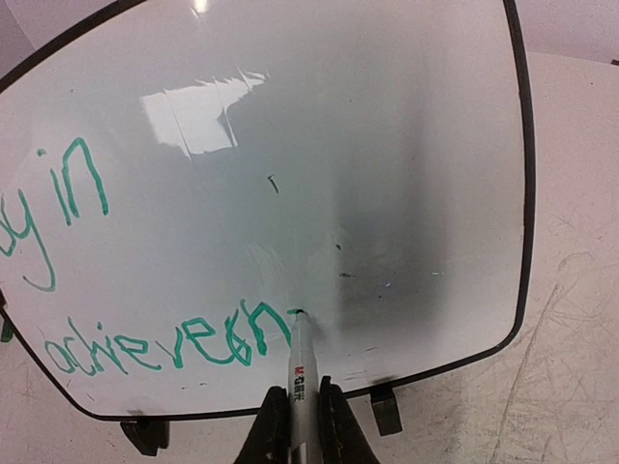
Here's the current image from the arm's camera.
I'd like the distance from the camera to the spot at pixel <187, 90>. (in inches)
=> 4.2 in.
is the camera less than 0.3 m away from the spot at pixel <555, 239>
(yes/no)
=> Yes.
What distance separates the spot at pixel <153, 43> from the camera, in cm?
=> 9.7 cm.
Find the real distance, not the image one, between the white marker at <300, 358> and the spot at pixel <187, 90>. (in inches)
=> 4.0 in.
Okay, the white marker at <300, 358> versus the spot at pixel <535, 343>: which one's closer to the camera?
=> The white marker at <300, 358>.
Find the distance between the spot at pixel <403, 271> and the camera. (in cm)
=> 13.9 cm.
